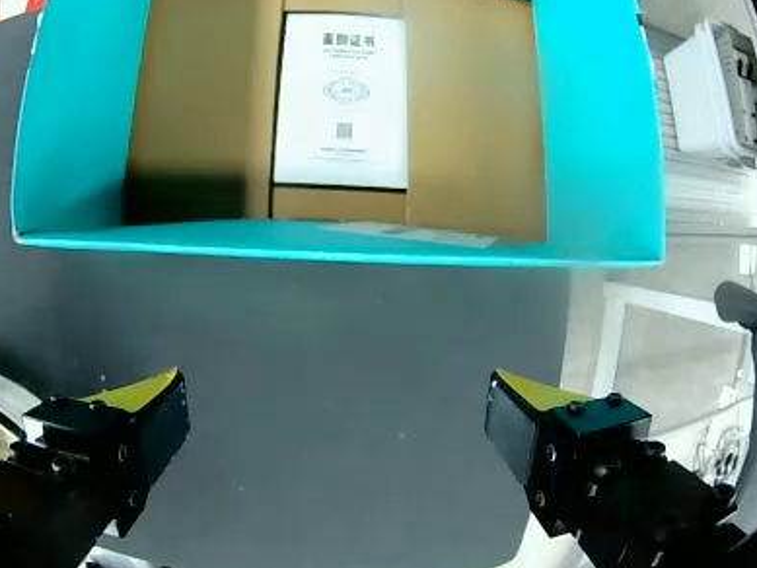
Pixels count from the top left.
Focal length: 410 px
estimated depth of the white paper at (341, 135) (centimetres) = 34.5
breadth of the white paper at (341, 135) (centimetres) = 11.1
